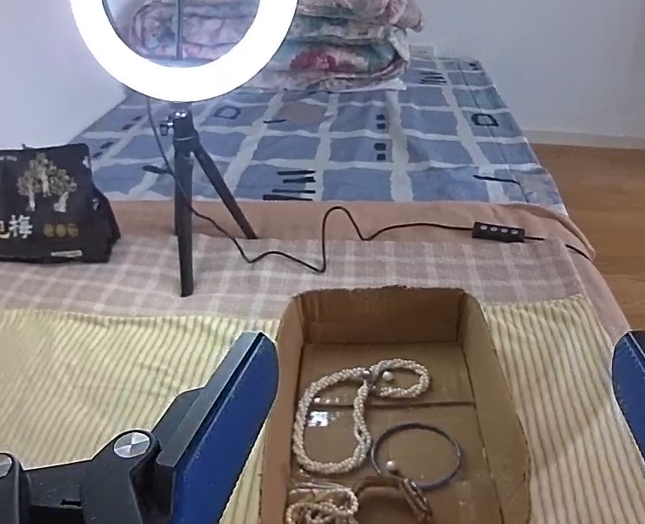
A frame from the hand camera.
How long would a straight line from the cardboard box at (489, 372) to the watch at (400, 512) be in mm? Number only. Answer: 138
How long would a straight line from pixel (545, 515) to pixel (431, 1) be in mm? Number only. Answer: 1597
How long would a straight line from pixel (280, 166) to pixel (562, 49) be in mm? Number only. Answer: 1219
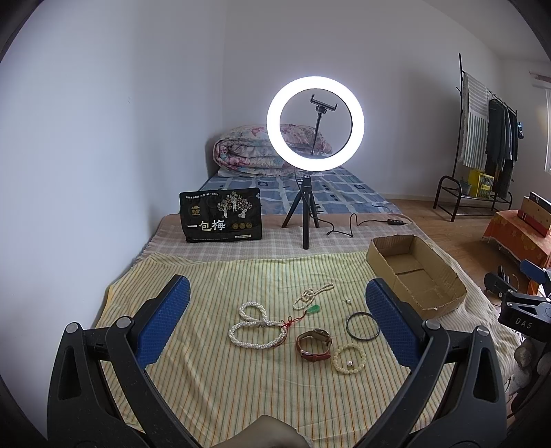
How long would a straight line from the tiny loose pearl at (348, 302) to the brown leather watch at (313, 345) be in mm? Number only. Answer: 130
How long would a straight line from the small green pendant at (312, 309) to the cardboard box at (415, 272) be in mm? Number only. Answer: 310
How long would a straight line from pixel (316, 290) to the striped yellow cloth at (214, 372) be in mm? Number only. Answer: 275
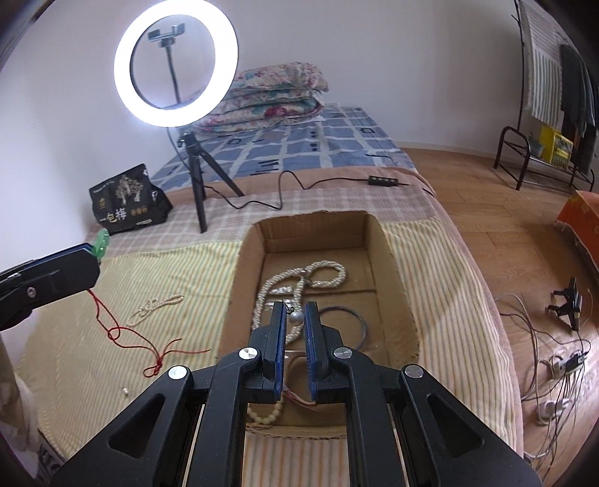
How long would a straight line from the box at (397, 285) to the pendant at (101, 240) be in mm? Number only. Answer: 246
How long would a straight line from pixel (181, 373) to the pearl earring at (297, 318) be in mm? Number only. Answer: 205
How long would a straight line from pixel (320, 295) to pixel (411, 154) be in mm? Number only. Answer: 1494
